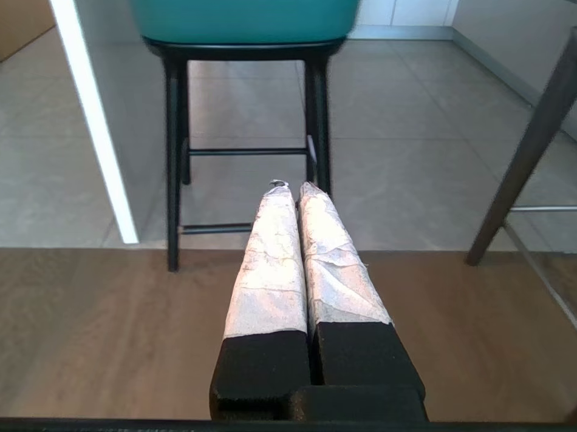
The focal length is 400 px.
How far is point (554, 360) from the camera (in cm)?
82.6
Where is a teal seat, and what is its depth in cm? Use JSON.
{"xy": [176, 18], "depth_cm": 60.8}
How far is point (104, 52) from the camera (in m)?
0.817
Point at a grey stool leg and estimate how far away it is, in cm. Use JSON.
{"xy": [570, 76], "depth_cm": 69.8}
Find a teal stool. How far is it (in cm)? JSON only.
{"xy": [198, 27], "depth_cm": 61.9}
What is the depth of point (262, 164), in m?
1.385
